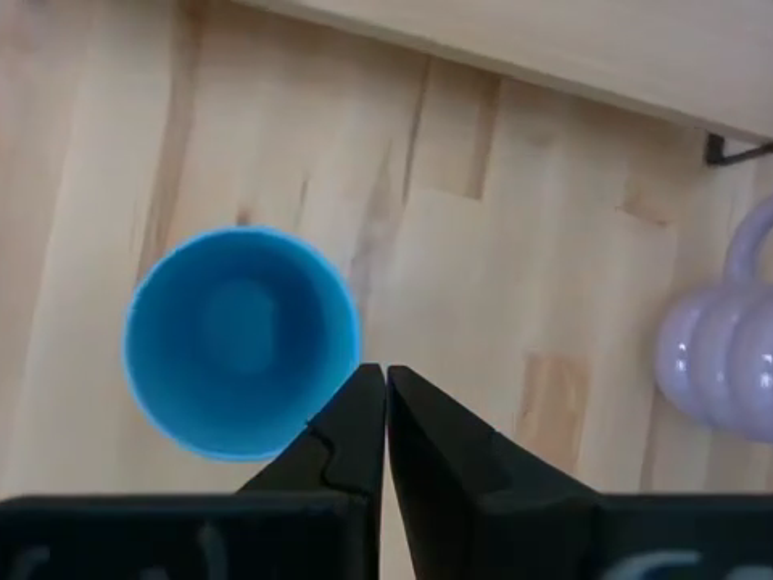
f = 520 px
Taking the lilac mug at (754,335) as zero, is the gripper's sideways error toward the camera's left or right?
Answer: Left.
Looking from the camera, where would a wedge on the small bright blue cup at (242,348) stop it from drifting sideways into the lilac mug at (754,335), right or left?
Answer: Right.
